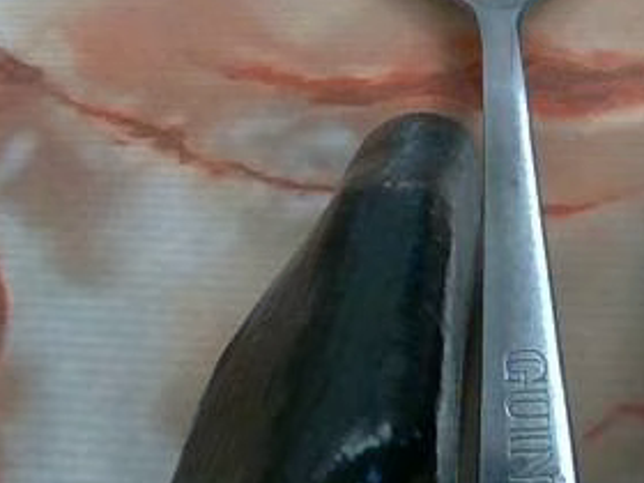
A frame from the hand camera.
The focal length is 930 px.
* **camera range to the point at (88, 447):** 102 mm.
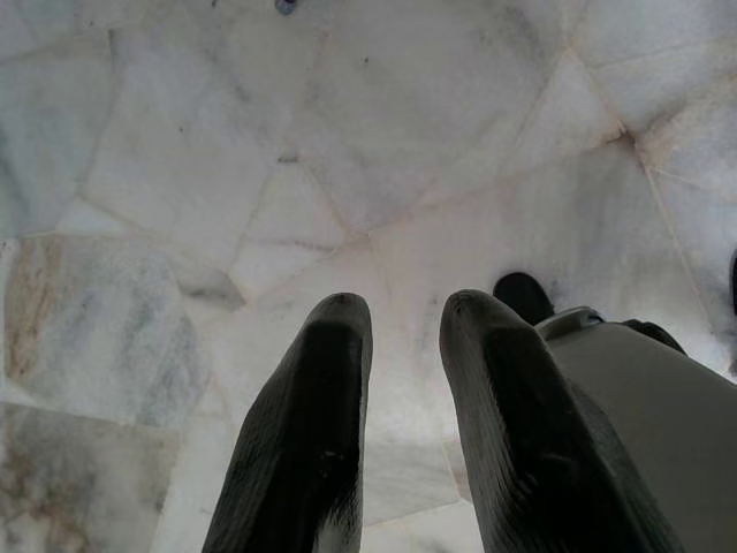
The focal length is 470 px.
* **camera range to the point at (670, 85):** 593 mm.
